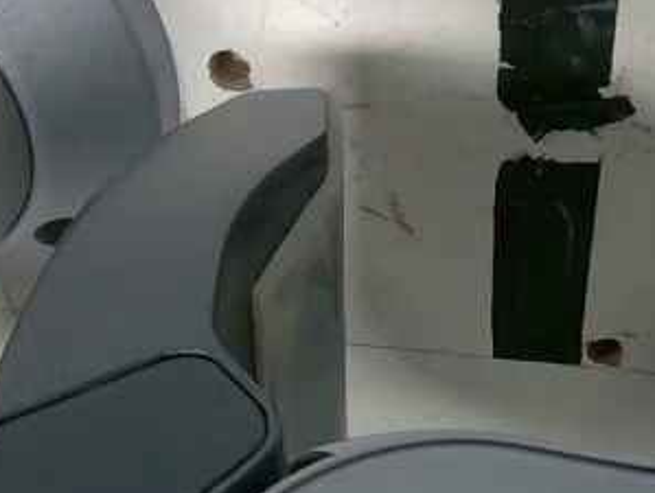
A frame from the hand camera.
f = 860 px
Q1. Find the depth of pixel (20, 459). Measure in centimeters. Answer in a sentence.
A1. Pixel (20, 459) sits 6.8 cm from the camera.

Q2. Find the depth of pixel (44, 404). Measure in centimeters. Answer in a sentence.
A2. Pixel (44, 404) sits 7.2 cm from the camera.

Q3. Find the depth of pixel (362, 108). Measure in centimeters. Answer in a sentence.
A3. Pixel (362, 108) sits 16.2 cm from the camera.

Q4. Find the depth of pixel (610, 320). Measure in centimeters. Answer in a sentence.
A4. Pixel (610, 320) sits 18.2 cm from the camera.

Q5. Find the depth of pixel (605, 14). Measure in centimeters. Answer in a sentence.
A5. Pixel (605, 14) sits 14.1 cm from the camera.

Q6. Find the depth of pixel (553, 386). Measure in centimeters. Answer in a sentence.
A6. Pixel (553, 386) sits 19.9 cm from the camera.

